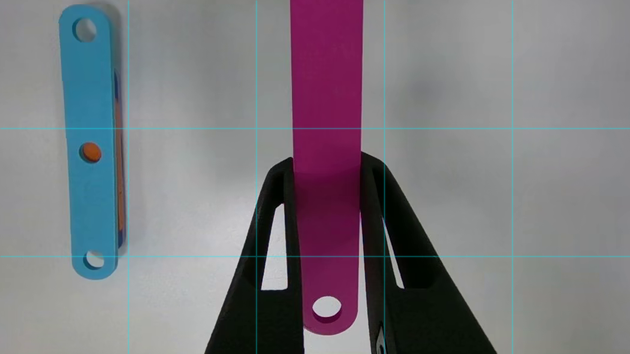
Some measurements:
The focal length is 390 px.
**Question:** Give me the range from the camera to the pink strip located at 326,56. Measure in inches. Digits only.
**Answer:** 4.4

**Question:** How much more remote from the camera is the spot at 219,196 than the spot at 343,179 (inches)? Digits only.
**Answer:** 2.5

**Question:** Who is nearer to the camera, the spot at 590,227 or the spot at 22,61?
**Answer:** spot at 22,61

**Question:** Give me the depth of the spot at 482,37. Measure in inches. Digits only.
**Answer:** 7.3

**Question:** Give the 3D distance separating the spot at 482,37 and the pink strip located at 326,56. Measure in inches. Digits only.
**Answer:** 4.3

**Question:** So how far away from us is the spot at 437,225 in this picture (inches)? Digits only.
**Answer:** 7.9

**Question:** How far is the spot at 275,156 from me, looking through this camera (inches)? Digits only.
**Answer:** 7.3

